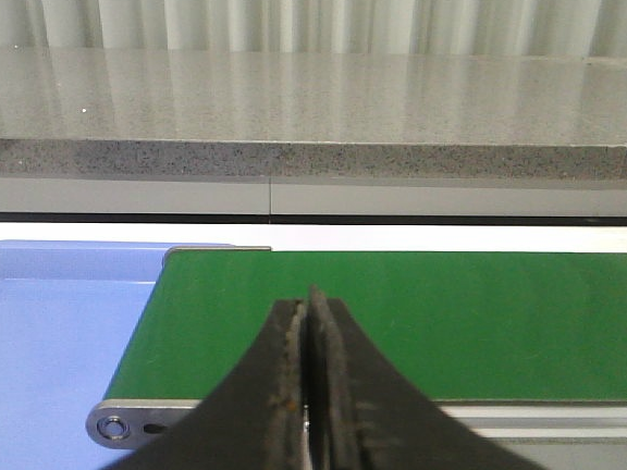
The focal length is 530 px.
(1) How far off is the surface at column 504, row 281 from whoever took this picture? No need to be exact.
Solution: About 36cm
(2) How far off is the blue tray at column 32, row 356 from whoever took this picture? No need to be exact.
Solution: About 39cm
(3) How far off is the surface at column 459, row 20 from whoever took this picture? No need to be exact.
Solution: About 99cm
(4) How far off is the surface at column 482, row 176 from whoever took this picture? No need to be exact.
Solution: About 58cm
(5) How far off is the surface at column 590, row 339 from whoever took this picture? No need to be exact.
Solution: About 31cm
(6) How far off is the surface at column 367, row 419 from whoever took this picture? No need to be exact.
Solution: About 7cm
